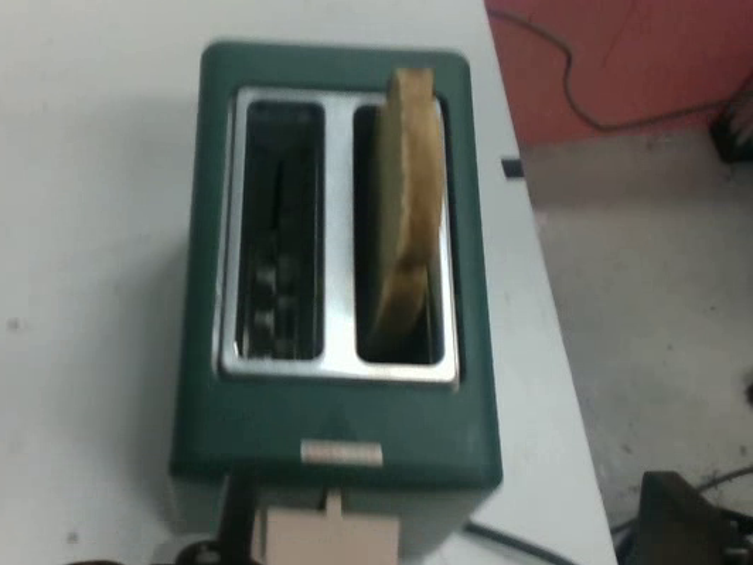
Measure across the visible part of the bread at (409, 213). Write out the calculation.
Physical span ≈ 10.8 cm
Edges: (406, 335), (414, 68)
Span in pixels = √((414 - 406)² + (335 - 68)²) = 267 px
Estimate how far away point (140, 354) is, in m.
0.508
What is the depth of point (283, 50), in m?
0.397
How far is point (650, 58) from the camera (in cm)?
126.3
